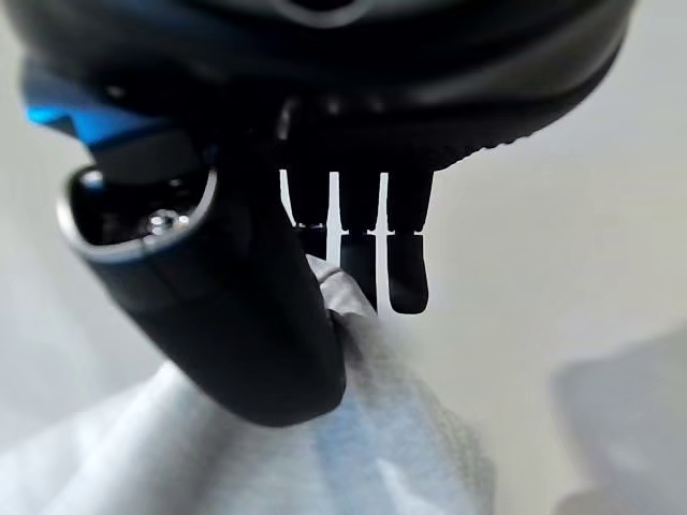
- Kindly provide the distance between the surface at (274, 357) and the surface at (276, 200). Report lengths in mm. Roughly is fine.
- 33 mm
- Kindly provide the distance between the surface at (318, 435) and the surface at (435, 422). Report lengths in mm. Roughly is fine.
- 37 mm
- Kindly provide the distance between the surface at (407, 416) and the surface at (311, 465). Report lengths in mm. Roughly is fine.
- 32 mm
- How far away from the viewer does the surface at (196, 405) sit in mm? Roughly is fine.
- 96 mm
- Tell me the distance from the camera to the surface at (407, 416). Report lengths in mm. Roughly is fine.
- 95 mm
